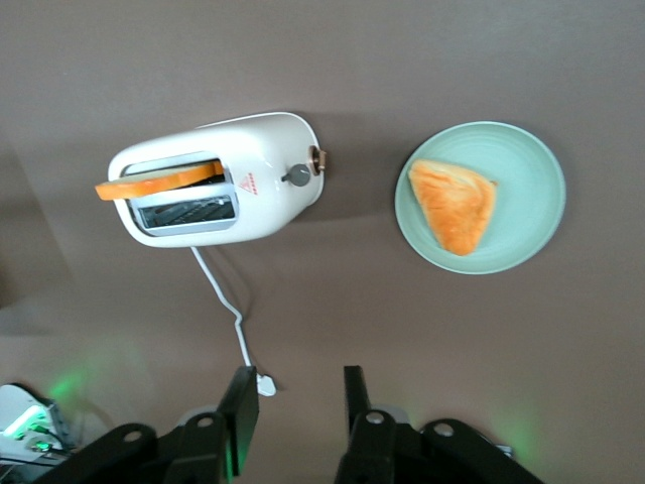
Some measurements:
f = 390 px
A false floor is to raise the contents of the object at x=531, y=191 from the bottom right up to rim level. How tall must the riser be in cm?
1.2 centimeters.
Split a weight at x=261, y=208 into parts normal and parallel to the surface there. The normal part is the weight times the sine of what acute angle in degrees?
76 deg.
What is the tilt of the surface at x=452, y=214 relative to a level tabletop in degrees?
12 deg.
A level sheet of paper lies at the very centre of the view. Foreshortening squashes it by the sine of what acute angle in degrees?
63 deg.
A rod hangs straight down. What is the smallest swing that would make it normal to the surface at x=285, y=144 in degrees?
89 deg.
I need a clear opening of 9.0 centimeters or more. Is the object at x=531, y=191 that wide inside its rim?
Yes.
